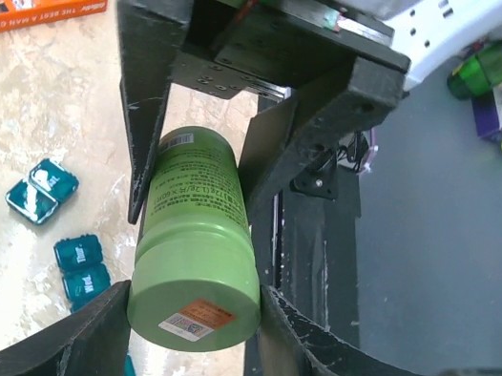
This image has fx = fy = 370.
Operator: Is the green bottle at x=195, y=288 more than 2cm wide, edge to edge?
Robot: Yes.
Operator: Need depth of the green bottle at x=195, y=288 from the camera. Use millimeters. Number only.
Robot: 121
